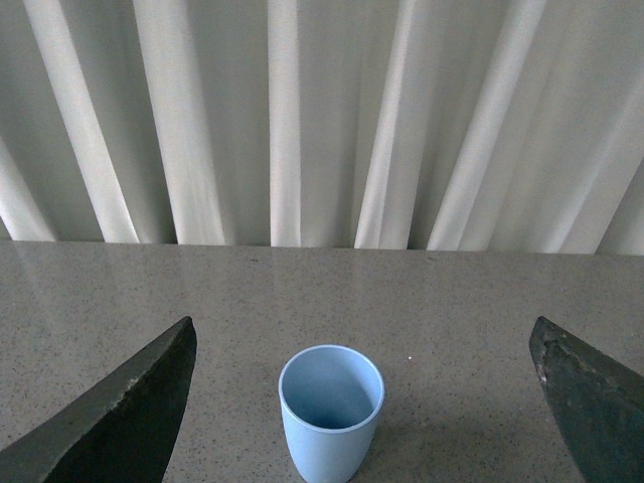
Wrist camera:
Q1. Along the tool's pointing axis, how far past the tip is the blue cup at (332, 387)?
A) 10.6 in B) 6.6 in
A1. B

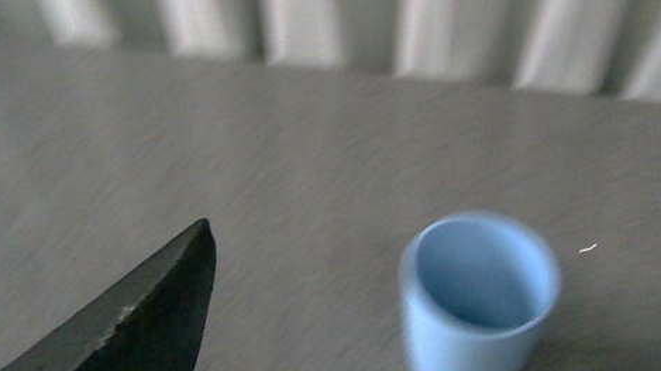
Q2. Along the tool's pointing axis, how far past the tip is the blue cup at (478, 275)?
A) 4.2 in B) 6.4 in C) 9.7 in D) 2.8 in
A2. B

